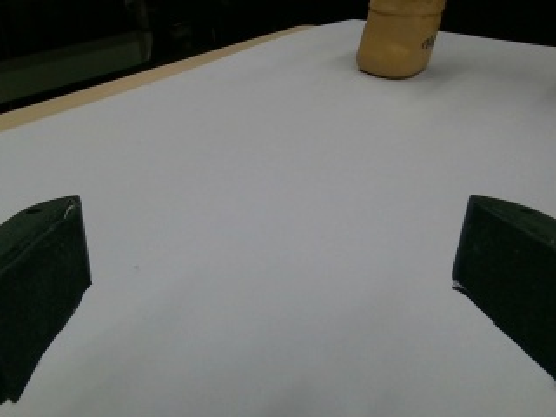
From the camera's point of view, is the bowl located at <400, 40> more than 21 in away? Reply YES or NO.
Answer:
NO
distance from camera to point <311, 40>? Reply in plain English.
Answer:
Approximately 20.7 in.
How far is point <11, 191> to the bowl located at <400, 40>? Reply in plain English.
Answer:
~14.2 in
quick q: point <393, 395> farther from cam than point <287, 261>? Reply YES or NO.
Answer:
NO
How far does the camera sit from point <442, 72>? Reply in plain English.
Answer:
Somewhere near 16.7 in.
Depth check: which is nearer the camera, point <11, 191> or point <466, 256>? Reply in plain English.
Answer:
Point <466, 256> is the nearer one.
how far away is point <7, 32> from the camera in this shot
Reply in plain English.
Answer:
Its depth is about 52.1 in.
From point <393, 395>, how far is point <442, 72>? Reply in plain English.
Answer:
I get 15.0 in.
